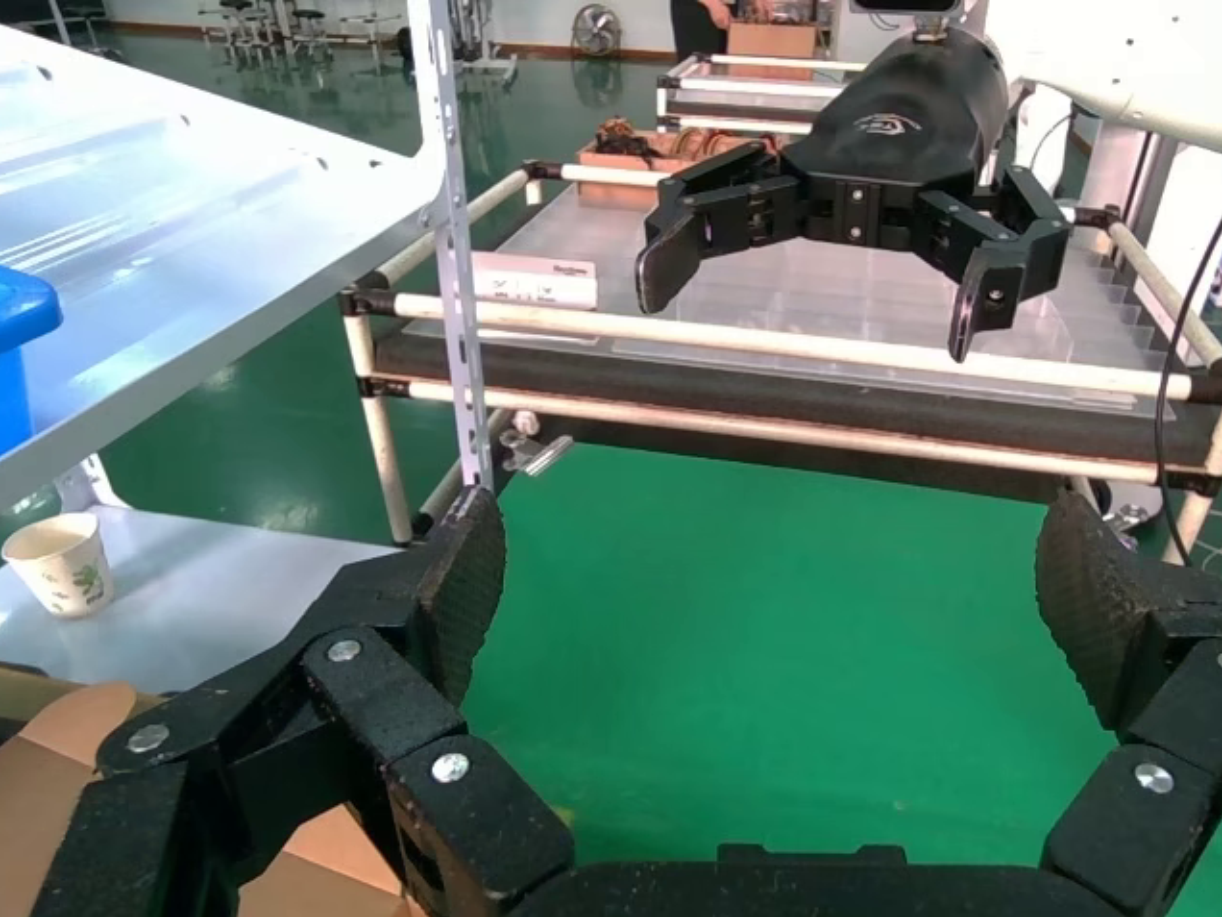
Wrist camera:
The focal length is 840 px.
> Okay, and how long is the paper cup located at x=52, y=552? (in cm)
9.6
> What's the camera depth reading for the paper cup located at x=52, y=552? (in cm)
77.4
